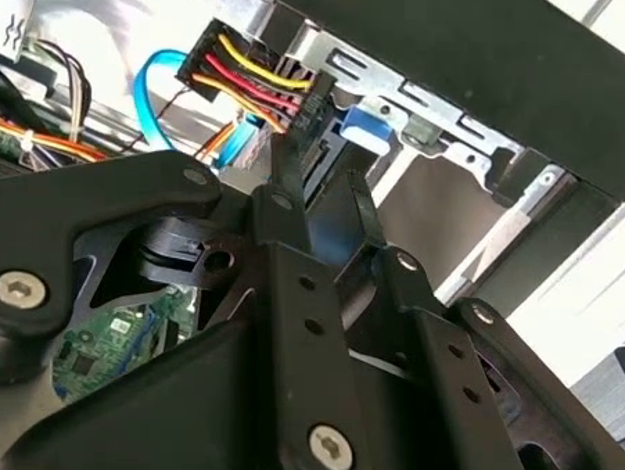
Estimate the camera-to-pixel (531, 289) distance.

20.4 cm

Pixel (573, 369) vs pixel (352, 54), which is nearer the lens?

pixel (352, 54)

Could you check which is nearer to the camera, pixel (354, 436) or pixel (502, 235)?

pixel (354, 436)

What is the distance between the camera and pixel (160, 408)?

6.6 cm

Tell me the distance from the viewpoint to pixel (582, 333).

46.4 cm

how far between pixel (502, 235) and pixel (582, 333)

31.7 cm

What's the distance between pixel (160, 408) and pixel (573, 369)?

49.3 cm

